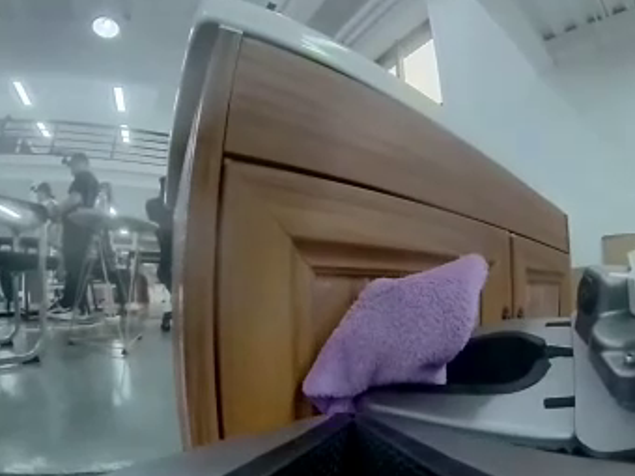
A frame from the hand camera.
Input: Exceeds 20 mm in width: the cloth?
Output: Yep
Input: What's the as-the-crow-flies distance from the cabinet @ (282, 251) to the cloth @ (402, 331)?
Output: 65 mm
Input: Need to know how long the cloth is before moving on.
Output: 77 mm
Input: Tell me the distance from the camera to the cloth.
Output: 119 mm
